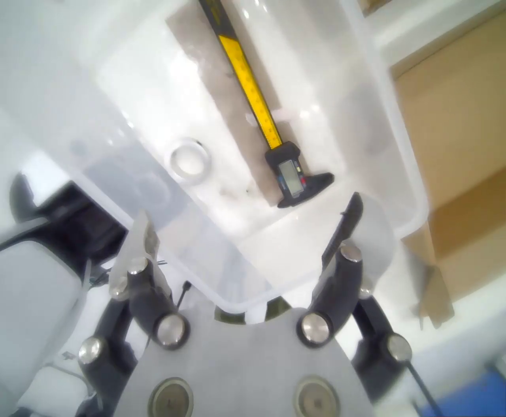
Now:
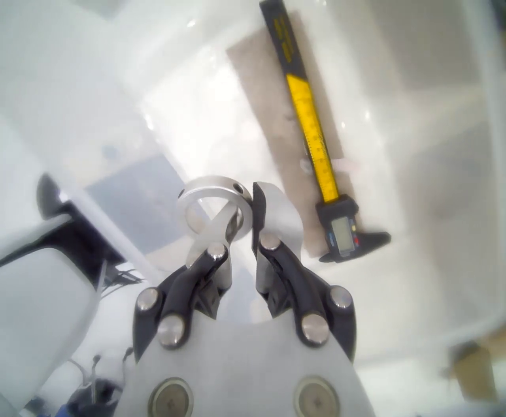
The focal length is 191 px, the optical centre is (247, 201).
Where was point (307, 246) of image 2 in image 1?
[265, 195]
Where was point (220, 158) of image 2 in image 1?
[175, 120]
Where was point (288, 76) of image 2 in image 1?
[221, 37]
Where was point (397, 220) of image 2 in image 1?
[337, 161]
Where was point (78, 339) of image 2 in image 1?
[69, 326]
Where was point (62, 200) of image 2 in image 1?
[36, 204]
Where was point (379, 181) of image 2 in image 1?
[315, 126]
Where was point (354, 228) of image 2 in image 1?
[299, 169]
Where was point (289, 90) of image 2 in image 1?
[223, 50]
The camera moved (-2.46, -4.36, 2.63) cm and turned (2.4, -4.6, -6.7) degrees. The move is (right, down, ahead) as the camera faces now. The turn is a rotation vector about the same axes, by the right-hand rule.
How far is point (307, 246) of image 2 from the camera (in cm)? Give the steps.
Same point in image 1: (265, 195)
Lens distortion: small
With the camera's turn undone = (265, 195) rotated by (-2.4, 4.6, 6.7) degrees = (281, 206)
Parallax in y = 206 - 246 = -40 px
Pixels from centre = 206 - 201 = 5 px
Depth = (focal length · move down - pixels from centre · move ahead) / parallax = (191 · (-4.36) - 5 · 2.63) / (-40) = (-832.76 - 13.15) / (-40) = -845.91 / (-40) = 21.1 cm
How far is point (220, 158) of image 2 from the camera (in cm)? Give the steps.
Same point in image 1: (175, 120)
Lens distortion: small
With the camera's turn undone = (175, 120) rotated by (-2.4, 4.6, 6.7) degrees = (202, 124)
Parallax in y = 124 - 158 = -34 px
Pixels from centre = 124 - 201 = -77 px
Depth = (focal length · move down - pixels from centre · move ahead) / parallax = (191 · (-4.36) - (-77) · 2.63) / (-34) = (-832.76 - (-202.51)) / (-34) = -630.25 / (-34) = 18.5 cm
